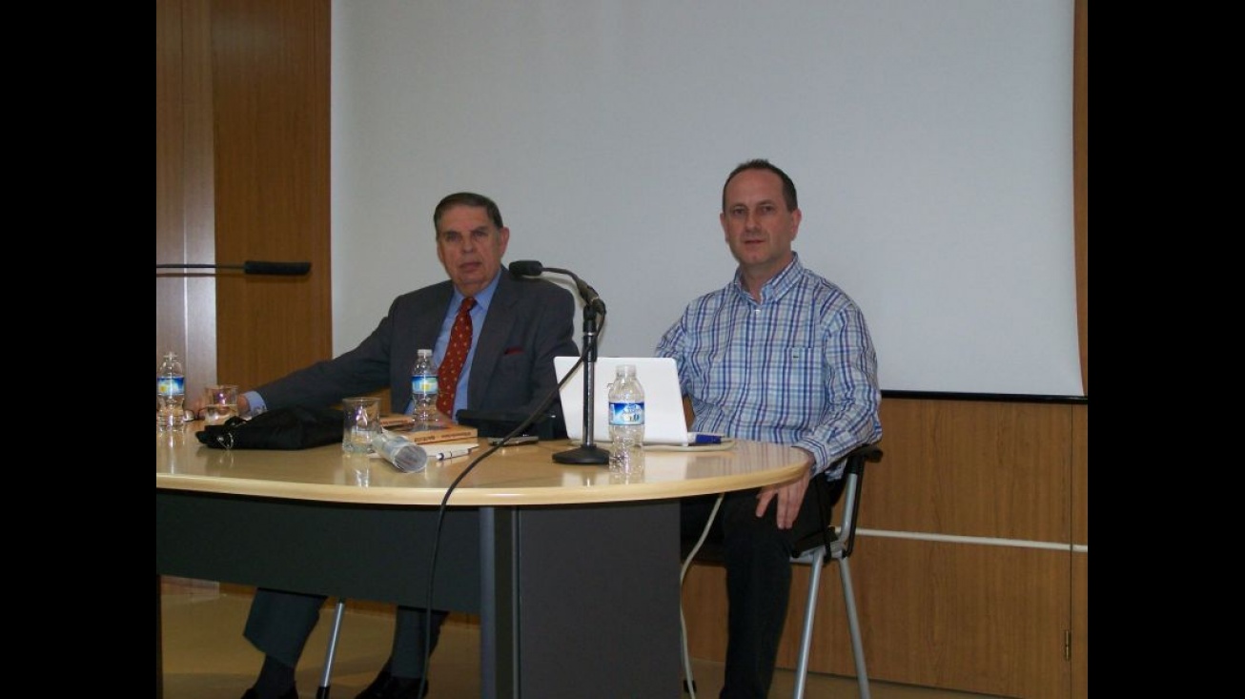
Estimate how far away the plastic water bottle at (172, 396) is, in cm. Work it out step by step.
Opposite edges: (170, 352), (172, 430)
Real size ≈ 19.2 cm
Size in the image = √((172 - 170)² + (430 - 352)²) = 78 px
Focal length ≈ 1050 px
Distance = focal length × real size / size in the image = 1050 × 19.2 / 78 = 258.5 cm
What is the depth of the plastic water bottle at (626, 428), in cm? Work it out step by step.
Opposite edges: (626, 365), (626, 477)
Real size ≈ 20.8 cm
Size in the image = 477 - 365 = 112 px
Distance = focal length × real size / size in the image = 1050 × 20.8 / 112 = 195.0 cm
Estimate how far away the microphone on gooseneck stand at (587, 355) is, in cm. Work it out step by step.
Opposite edges: (552, 266), (598, 465)
Real size ≈ 39.5 cm
Size in the image = √((598 - 552)² + (465 - 266)²) = 204 px
Distance = focal length × real size / size in the image = 1050 × 39.5 / 204 = 203.3 cm
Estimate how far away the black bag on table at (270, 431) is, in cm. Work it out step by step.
Opposite edges: (196, 432), (343, 430)
Real size ≈ 31.3 cm
Size in the image = √((343 - 196)² + (432 - 430)²) = 147 px
Distance = focal length × real size / size in the image = 1050 × 31.3 / 147 = 223.6 cm
